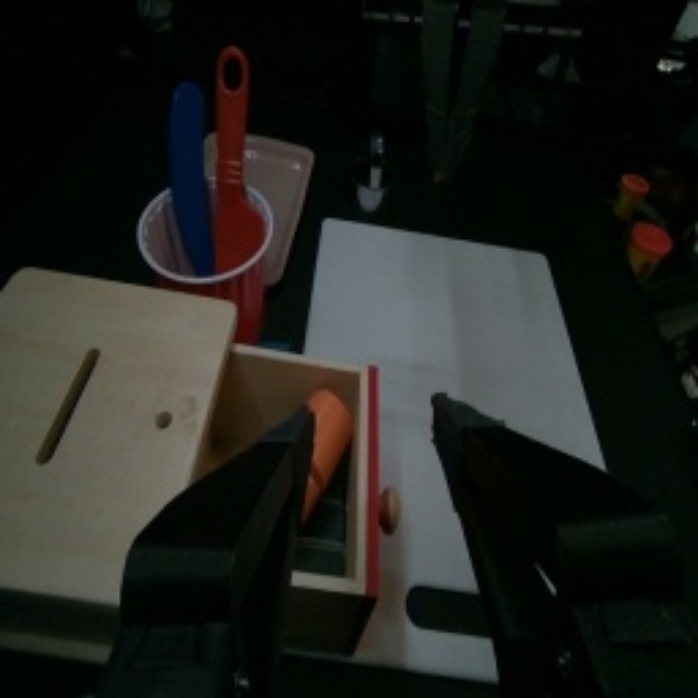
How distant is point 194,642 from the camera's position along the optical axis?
7.0 centimetres

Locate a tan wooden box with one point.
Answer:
(96, 410)

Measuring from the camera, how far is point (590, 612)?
2.71 inches

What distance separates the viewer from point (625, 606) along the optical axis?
69mm
